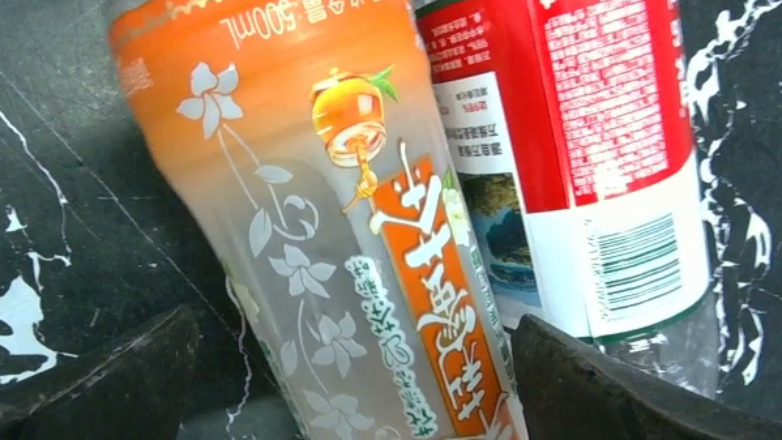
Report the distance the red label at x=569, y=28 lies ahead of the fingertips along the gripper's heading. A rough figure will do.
3 cm
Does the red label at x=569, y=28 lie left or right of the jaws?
right
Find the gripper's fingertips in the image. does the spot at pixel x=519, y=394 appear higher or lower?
lower
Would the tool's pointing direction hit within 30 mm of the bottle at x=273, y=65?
no
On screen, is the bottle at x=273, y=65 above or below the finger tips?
above
